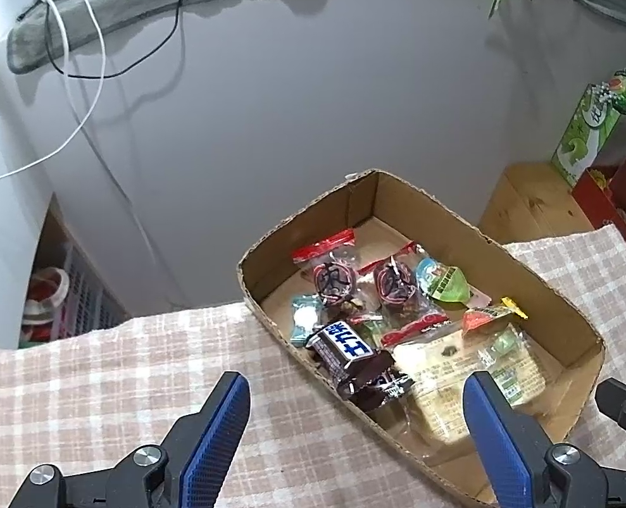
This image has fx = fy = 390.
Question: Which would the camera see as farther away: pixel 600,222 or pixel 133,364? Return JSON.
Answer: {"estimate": "pixel 600,222"}

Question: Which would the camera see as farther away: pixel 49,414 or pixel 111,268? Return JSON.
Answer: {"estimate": "pixel 111,268"}

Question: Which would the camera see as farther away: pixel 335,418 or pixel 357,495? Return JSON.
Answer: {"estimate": "pixel 335,418"}

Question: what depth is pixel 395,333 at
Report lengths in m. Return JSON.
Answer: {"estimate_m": 0.291}

